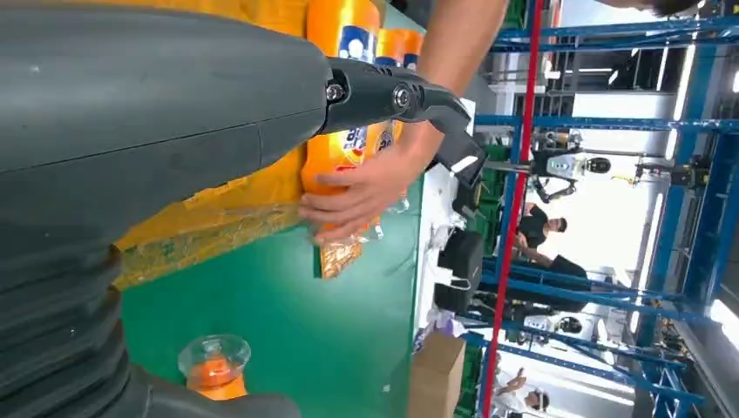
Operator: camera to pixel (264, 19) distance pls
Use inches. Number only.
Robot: 15.4
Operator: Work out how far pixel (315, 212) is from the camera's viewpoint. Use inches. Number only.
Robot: 18.7
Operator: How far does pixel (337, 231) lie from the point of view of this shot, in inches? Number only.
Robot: 19.5
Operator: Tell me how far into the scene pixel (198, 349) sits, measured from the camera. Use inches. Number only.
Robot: 14.3
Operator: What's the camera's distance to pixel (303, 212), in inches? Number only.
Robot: 19.1
